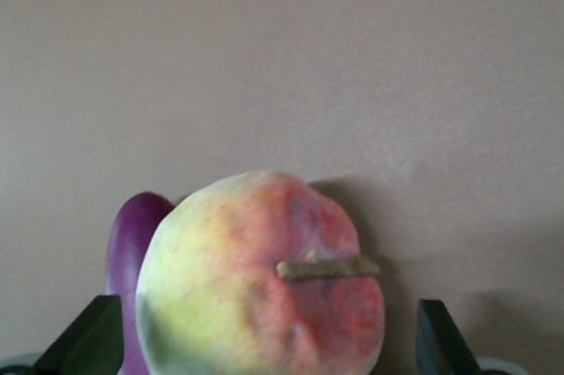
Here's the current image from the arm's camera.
The eggplant at x=144, y=210 sits 6.5 cm from the gripper's fingertips.
For the fingers to line up with the peach at x=254, y=351, the hand should shift 0.3 cm to the left.
